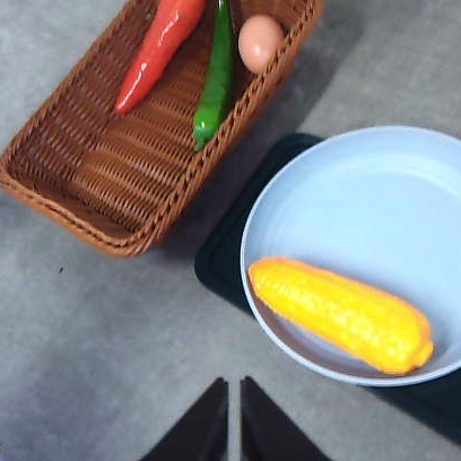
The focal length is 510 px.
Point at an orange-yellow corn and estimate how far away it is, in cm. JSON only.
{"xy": [341, 313], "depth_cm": 33.2}
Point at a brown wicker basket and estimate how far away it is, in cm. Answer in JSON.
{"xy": [122, 170], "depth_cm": 48.5}
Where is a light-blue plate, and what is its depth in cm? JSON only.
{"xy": [403, 203], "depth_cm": 39.5}
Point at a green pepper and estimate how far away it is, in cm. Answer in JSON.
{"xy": [217, 79], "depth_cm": 46.1}
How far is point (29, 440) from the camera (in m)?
0.412
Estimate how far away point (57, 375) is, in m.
0.430
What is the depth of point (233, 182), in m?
0.459
